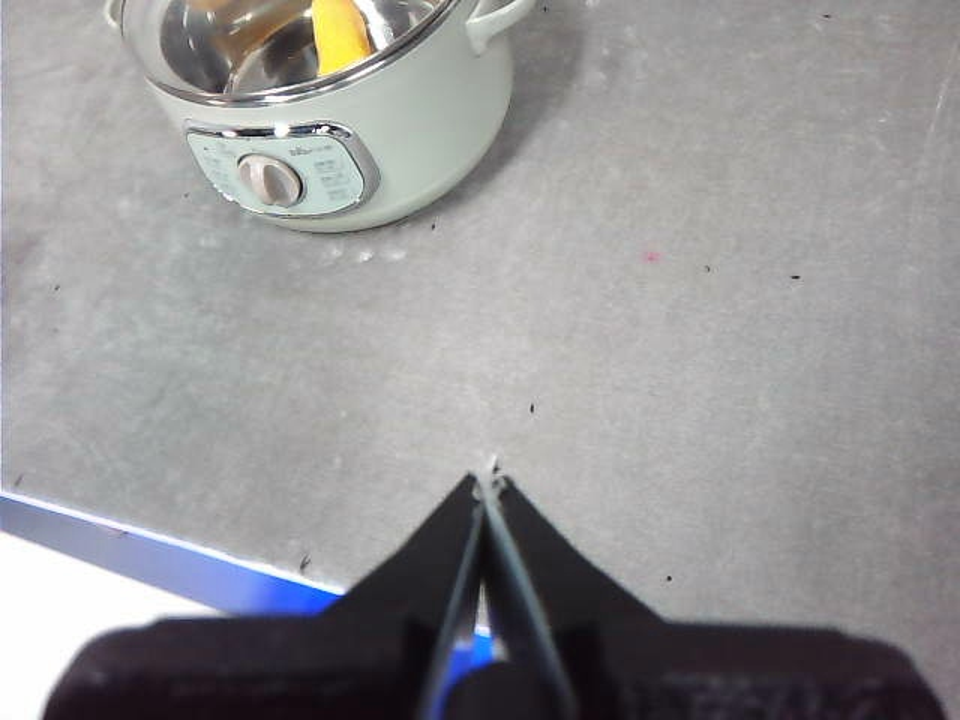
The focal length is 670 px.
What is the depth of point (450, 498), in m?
0.113
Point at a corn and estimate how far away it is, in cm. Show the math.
Location: (342, 26)
Endpoints: (313, 39), (368, 31)
Apparent size = √((368 − 313)² + (39 − 31)²) = 56 px
Physical size ≈ 4.0 cm
Depth = focal length × physical size ÷ apparent size = 670 × 4.0 ÷ 56 = 47.9 cm
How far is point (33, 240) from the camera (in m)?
0.551
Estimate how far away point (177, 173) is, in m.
0.560
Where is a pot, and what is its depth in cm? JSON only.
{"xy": [324, 128], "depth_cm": 39.1}
